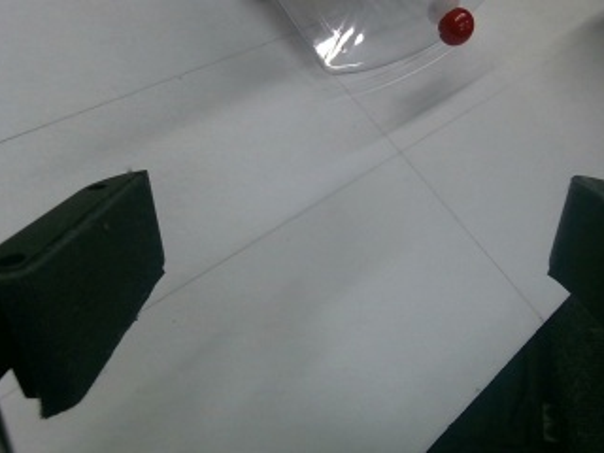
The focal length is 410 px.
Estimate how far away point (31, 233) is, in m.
0.065
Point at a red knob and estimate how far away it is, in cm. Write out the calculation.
Pixel: (457, 23)
Edge pixels: (438, 26), (472, 26)
Size in pixels = 472 - 438 = 34 px
Actual size ~ 1.6 cm
Depth = focal length * actual size / size in pixels = 410 * 1.6 / 34 = 19.3 cm
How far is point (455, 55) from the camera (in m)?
0.251
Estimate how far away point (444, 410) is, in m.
0.164
